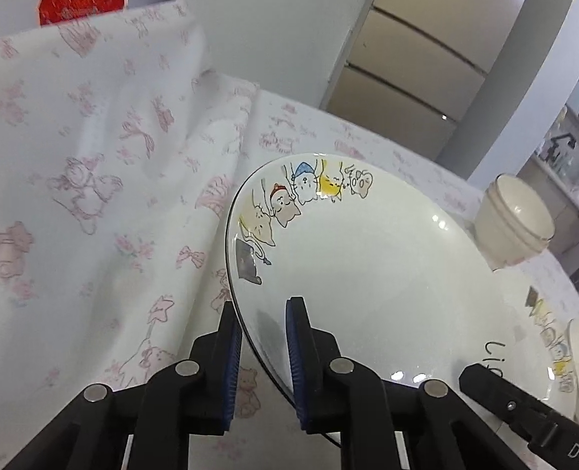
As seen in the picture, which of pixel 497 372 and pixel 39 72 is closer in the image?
pixel 39 72

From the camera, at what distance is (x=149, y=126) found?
213 mm

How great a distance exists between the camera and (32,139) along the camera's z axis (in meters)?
0.120

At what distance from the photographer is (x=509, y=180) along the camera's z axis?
350mm

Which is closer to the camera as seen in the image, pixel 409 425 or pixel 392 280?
pixel 409 425

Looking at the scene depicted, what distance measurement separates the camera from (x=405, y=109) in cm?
103.8

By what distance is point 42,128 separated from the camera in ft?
0.417

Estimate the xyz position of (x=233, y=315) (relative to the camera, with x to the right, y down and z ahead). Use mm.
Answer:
(-19, 29, 105)

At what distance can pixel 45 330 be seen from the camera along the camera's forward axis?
100 millimetres

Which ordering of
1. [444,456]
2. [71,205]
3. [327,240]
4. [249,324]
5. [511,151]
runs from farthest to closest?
[511,151]
[327,240]
[71,205]
[249,324]
[444,456]

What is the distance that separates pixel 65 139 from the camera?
0.146m

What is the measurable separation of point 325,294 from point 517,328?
0.880 feet

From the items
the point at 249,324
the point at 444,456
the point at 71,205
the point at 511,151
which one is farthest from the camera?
the point at 511,151

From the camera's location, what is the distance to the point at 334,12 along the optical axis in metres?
1.217

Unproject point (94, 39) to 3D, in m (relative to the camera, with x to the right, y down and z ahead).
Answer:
(-0.136, -0.140, 0.153)

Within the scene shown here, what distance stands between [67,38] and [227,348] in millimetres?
210

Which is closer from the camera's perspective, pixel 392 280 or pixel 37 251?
pixel 37 251

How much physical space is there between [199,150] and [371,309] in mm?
186

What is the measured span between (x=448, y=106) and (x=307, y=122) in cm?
90.6

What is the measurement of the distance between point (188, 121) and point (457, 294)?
0.277 meters

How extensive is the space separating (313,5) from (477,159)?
1090mm

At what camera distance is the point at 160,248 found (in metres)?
0.179

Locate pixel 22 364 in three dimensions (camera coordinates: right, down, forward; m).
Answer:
(-0.113, 0.058, 0.085)
